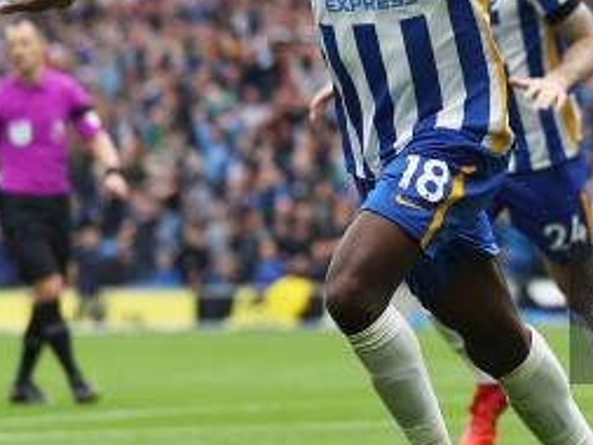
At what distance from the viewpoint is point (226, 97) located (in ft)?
118

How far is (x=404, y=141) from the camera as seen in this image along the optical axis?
832 centimetres

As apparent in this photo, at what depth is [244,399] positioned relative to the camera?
17.7m

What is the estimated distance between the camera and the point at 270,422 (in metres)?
15.3

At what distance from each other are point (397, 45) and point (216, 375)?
41.6ft

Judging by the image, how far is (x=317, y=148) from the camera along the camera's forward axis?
1273 inches

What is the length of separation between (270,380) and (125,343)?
7.66 metres

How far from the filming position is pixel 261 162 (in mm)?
32942

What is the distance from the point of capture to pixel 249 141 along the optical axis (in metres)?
34.2

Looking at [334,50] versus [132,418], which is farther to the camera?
[132,418]

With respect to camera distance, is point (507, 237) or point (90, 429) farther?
point (507, 237)

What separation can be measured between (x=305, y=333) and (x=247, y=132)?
705cm

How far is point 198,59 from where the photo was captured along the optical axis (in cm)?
3762

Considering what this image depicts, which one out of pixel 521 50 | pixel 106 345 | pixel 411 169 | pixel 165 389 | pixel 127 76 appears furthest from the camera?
pixel 127 76

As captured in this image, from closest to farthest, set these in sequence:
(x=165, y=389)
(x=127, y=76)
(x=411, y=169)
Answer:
(x=411, y=169) → (x=165, y=389) → (x=127, y=76)

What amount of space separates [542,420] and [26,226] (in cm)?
952

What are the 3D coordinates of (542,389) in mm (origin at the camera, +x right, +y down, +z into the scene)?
(785, 535, 8250)

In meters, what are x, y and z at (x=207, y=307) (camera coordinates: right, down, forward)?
(-1.09, 1.05, 31.85)

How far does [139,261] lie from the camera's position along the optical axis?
32.9 metres

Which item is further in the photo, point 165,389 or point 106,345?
point 106,345

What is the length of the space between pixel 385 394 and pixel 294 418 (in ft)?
24.2

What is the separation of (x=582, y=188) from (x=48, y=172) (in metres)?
5.98

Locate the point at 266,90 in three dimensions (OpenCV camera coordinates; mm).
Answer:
(-424, -1841, 36046)
